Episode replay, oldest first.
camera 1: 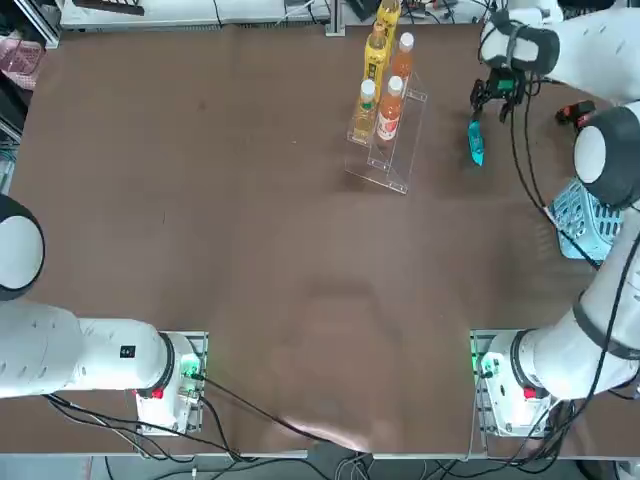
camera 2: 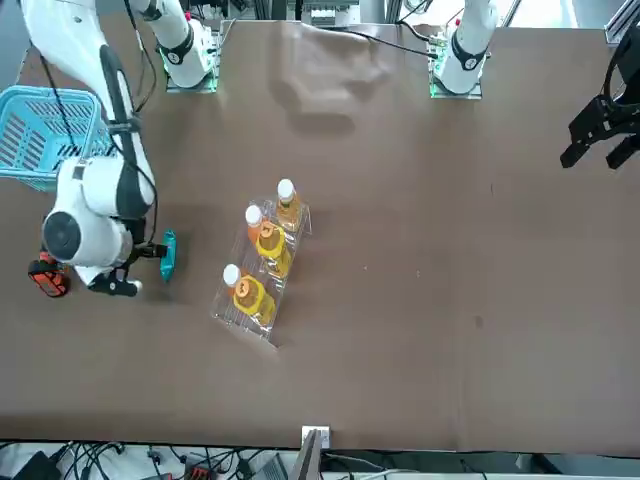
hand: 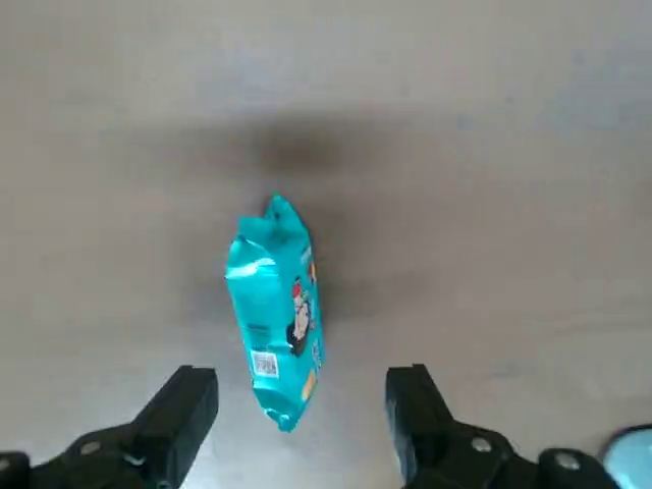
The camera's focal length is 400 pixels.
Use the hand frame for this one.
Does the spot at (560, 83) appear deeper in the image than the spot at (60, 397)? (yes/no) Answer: no
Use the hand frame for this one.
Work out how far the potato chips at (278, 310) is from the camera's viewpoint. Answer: In camera coordinates, the potato chips at (278, 310) has a depth of 20.2 cm.
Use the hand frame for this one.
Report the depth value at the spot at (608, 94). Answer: Along the camera's viewing axis, the spot at (608, 94) is 22.9 cm out.
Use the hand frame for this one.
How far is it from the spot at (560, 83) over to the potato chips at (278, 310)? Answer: The spot at (560, 83) and the potato chips at (278, 310) sit about 20.4 cm from each other.
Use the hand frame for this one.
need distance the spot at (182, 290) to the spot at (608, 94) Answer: As the crow flies, the spot at (182, 290) to the spot at (608, 94) is 28.1 cm.
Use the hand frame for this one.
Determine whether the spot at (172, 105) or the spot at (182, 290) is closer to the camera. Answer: Of the spot at (172, 105) and the spot at (182, 290), the camera is closer to the spot at (172, 105).
